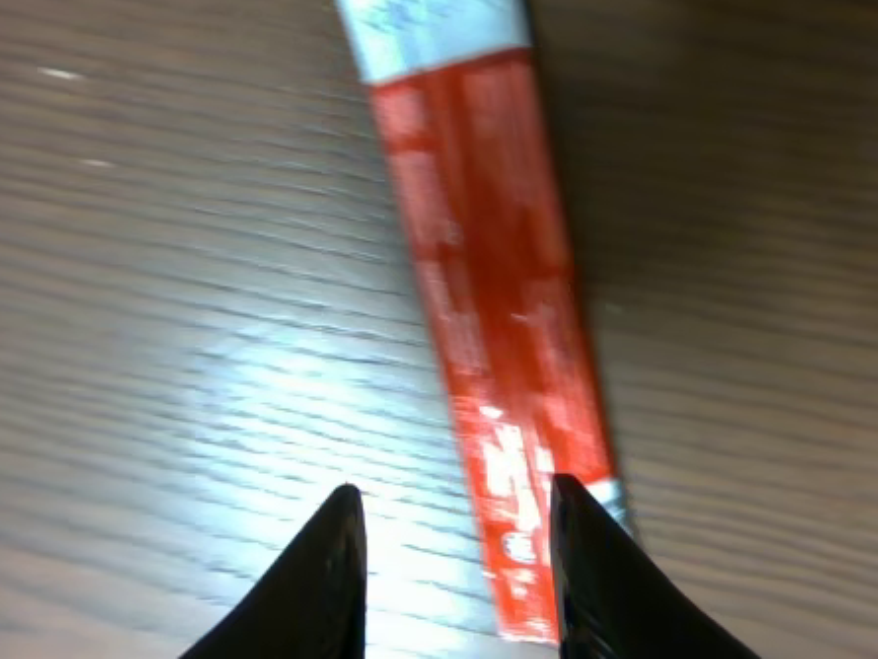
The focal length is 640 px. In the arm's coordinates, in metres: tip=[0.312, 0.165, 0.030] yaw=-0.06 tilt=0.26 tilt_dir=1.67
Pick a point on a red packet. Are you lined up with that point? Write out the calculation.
Red packet: pixel (429, 0)
Where the gripper would land: (450, 438)
Offset right in the picture ~ -0.003 m
Offset up in the picture ~ 0.082 m
Picture right, in the arm's axes = (cos(yaw), sin(yaw)) = (cos(-0.06), sin(-0.06)) = (0.998, -0.060)
Picture up, in the arm's axes = (-sin(yaw), cos(yaw)) = (0.060, 0.998)
Move = offset right * picture right + offset up * picture up = -0.003 * (0.998, -0.060) + 0.082 * (0.060, 0.998) = (0.002, 0.082) m
New position = tip + move = (0.312, 0.165) + (0.002, 0.082) = (0.314, 0.247) m
Distance to move = sqrt(0.002**2 + 0.082**2) = 0.082 m
Lined up (within 0.02 m)? 0.082 >= 0.02, so no
